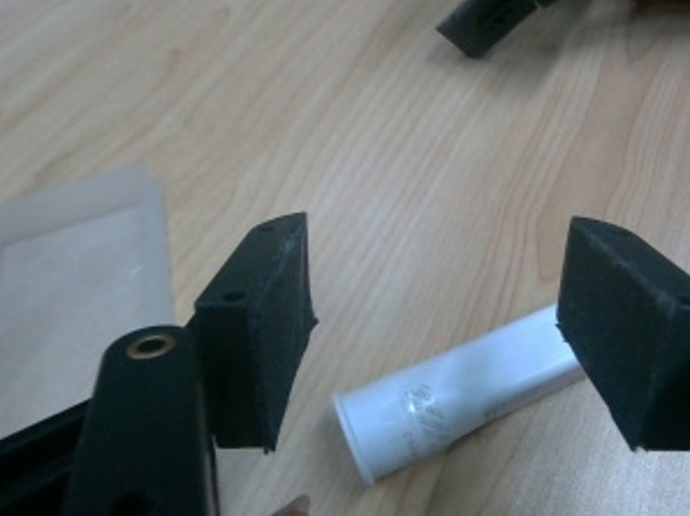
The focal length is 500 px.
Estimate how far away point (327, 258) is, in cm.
18.7
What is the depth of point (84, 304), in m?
0.186
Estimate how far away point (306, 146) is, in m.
0.220
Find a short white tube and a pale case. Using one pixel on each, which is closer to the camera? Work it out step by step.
Short white tube: pixel (459, 389), depth ≈ 13.4 cm
Pale case: pixel (49, 297), depth ≈ 18.9 cm
Comparison: 13.4 < 18.9
Closer to the camera: short white tube
